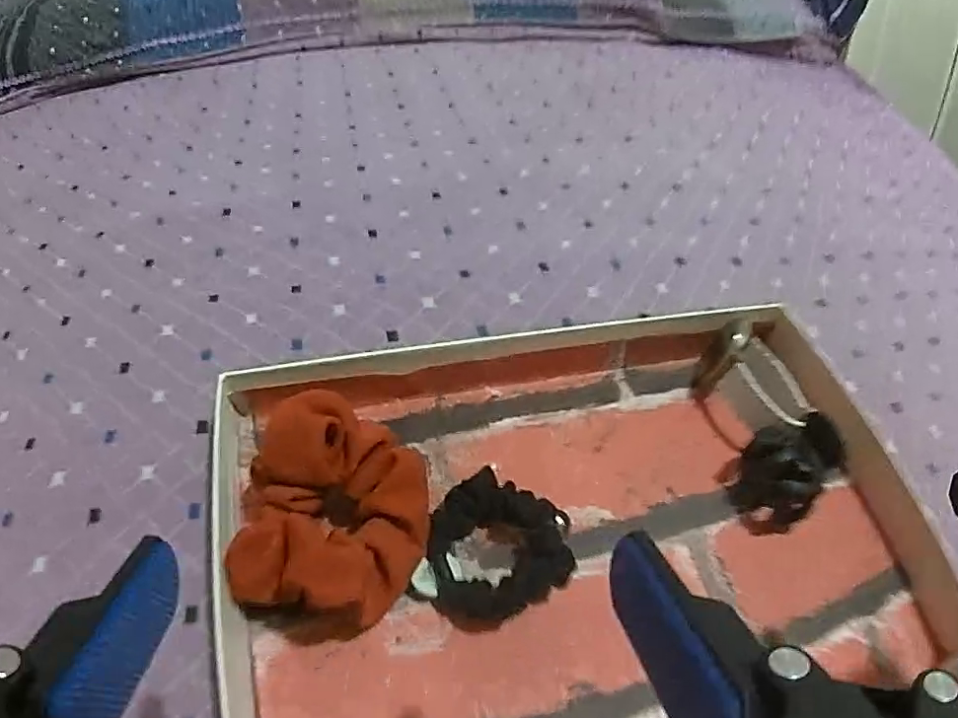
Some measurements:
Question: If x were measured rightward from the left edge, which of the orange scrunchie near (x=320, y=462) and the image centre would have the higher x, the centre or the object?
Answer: The centre.

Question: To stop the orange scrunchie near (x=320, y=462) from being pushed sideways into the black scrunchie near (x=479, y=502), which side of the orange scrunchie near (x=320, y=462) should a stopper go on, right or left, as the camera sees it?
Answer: Right.

